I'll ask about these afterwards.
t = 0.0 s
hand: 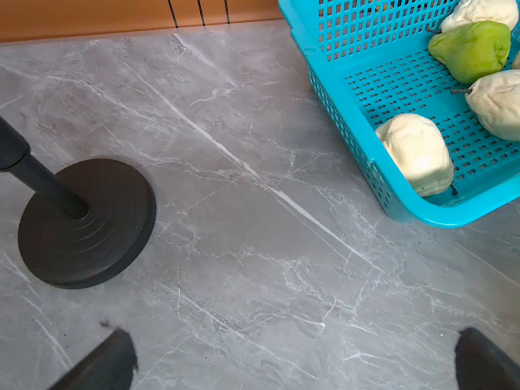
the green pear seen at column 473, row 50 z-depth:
37.2 cm
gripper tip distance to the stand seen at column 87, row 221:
27.2 cm
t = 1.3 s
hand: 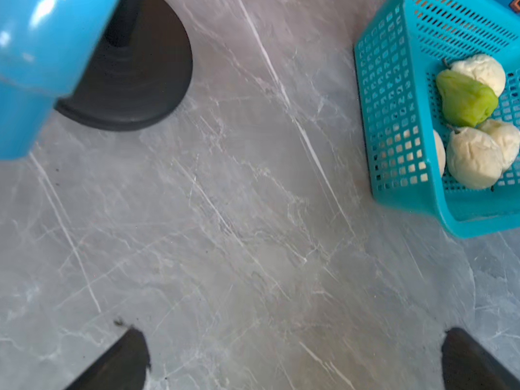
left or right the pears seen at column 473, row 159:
right
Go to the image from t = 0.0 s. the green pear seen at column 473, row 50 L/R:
right
